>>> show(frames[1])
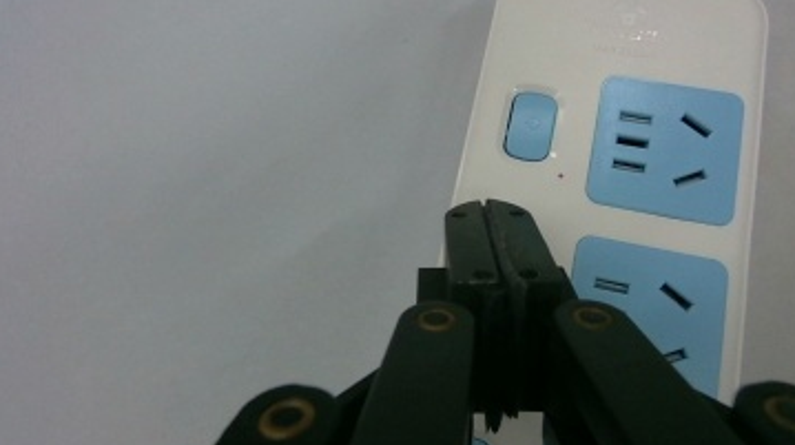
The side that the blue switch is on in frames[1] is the right.
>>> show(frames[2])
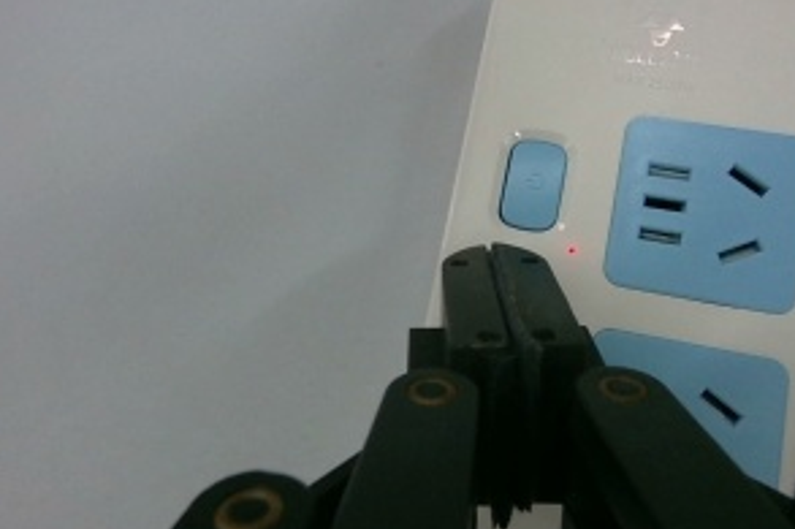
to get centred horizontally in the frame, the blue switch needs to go left.
